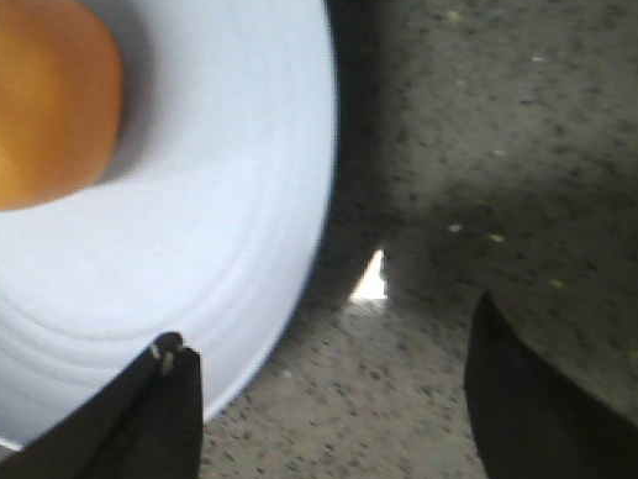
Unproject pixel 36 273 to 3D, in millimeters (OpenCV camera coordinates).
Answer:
(-107, 13, 232)

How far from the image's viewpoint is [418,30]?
16.7cm

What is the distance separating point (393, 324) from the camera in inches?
7.12

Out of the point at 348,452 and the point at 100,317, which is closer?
the point at 348,452

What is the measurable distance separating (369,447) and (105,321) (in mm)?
103

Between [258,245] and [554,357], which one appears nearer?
[554,357]

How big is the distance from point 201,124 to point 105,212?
0.051 m

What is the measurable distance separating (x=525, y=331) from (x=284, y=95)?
94 millimetres

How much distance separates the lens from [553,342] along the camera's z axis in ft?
0.538

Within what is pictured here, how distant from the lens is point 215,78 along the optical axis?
0.624 feet

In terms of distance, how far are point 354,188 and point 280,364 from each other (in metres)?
0.062

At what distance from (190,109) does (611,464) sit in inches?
6.32

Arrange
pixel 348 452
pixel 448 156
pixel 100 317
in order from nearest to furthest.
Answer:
1. pixel 448 156
2. pixel 348 452
3. pixel 100 317

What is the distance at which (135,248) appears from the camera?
21.2 centimetres

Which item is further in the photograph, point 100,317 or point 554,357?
point 100,317

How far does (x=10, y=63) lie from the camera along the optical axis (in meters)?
0.157

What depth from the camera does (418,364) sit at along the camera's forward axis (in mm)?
179

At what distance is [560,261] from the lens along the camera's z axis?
160 mm

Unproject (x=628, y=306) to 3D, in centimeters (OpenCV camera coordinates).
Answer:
(7.8, 1.7, 15.6)

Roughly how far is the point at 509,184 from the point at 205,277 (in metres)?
0.099

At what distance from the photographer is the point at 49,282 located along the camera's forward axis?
0.230m

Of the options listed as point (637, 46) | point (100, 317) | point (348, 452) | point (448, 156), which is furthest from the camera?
point (100, 317)

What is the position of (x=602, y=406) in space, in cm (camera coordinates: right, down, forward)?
(3.8, 2.2, 8.4)
